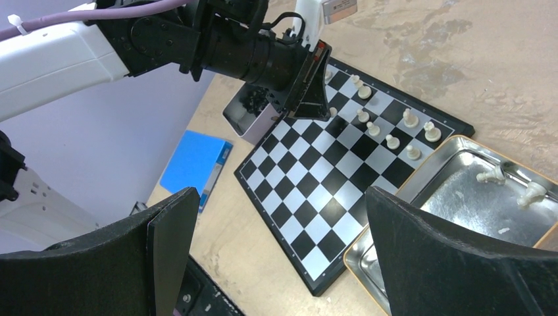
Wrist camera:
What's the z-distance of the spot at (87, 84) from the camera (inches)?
About 10.2 inches from the camera.
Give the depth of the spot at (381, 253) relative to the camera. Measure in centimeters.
12.6 centimeters or so.
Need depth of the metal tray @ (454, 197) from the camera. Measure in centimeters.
32.1 centimeters or so.
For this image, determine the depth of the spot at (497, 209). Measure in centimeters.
The camera is 29.2 centimeters from the spot at (497, 209).
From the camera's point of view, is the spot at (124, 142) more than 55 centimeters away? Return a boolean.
True
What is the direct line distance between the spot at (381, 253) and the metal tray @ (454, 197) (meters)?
~0.246 meters
